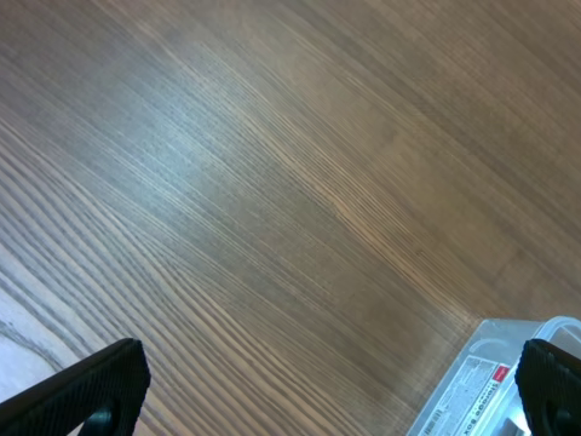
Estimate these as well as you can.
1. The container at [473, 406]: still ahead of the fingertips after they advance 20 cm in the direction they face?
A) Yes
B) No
B)
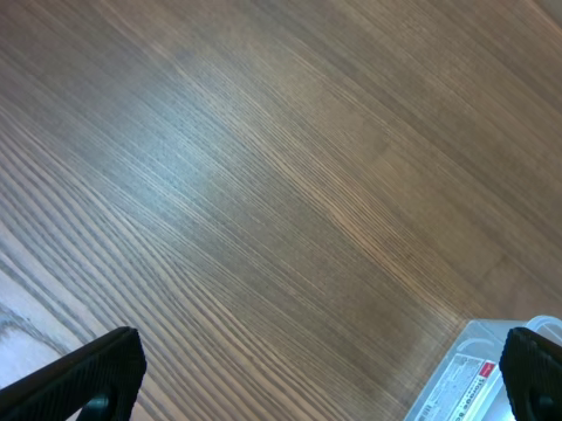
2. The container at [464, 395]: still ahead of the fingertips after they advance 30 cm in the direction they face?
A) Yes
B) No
B)
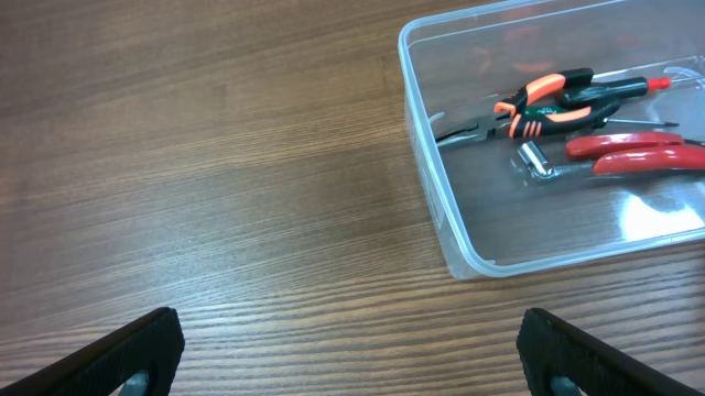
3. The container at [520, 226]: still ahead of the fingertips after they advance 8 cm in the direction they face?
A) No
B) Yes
B)
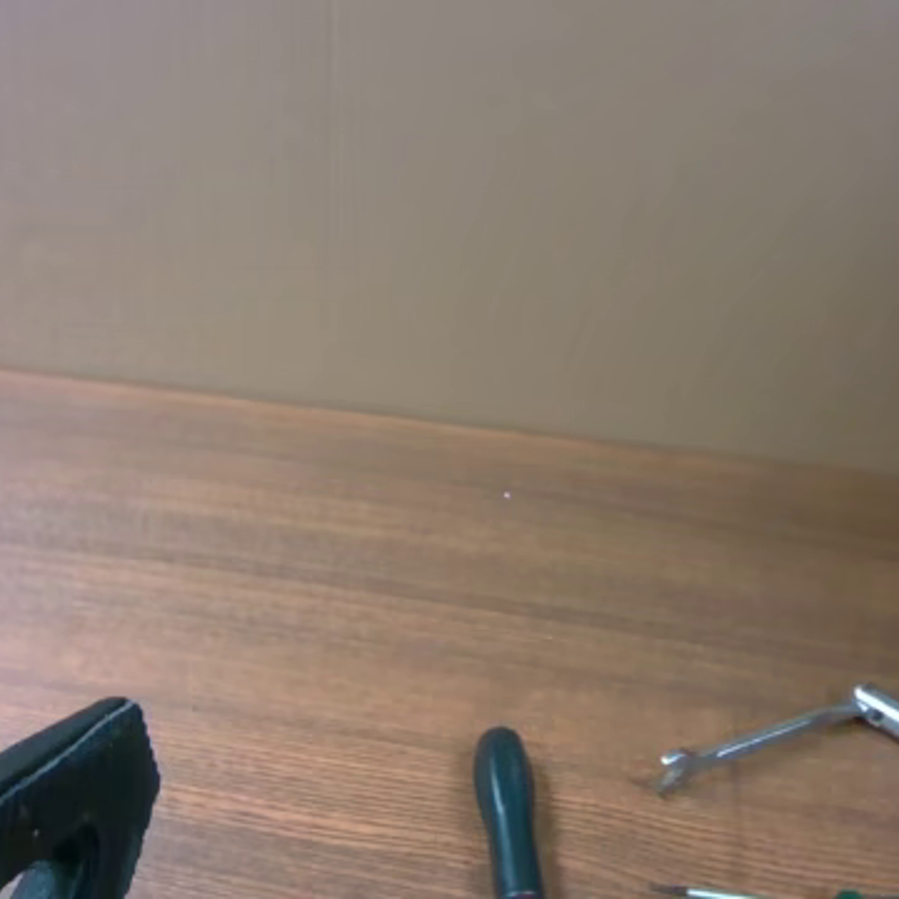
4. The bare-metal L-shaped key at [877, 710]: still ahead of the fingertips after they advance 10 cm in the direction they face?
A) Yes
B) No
A)
